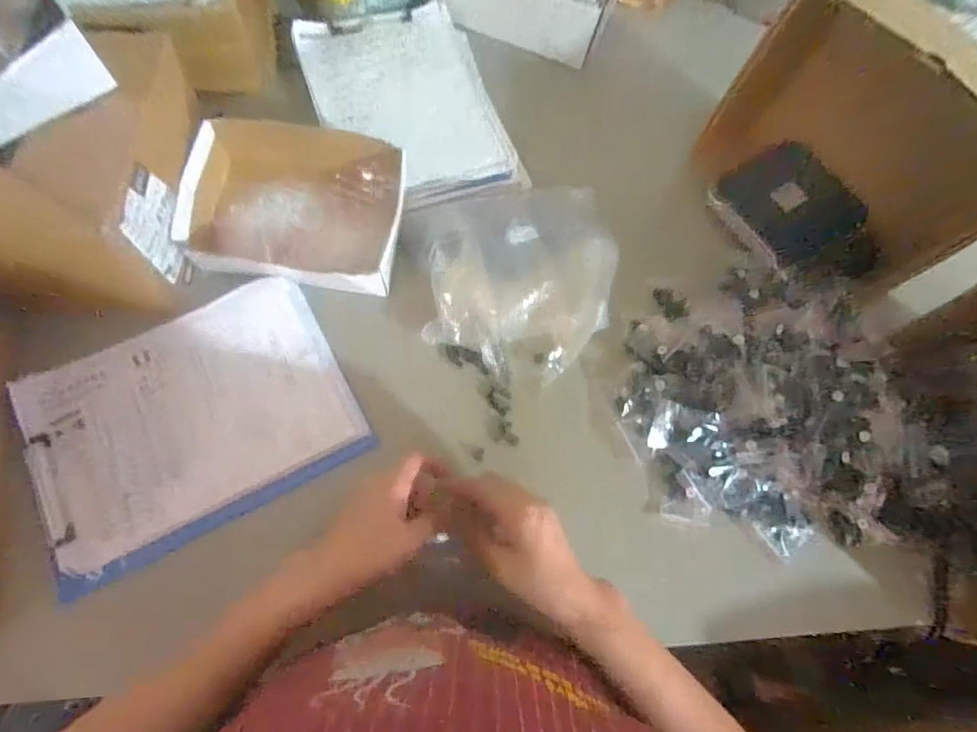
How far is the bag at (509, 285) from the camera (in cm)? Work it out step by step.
Endpoints: (543, 189), (544, 384)
Actual span ≈ 21.2 cm
Span in the image = √((544 − 543)² + (384 − 189)²) = 195 px
Focal length ≈ 490 px
Distance = focal length × actual span / span in the image = 490 × 21.2 / 195 = 53.3 cm
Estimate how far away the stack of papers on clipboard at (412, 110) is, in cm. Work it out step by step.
Endpoints: (292, 22), (527, 185)
Actual span ≈ 37.8 cm
Span in the image = √((527 − 292)² + (185 − 22)²) = 286 px
Distance = focal length × actual span / span in the image = 490 × 37.8 / 286 = 64.8 cm
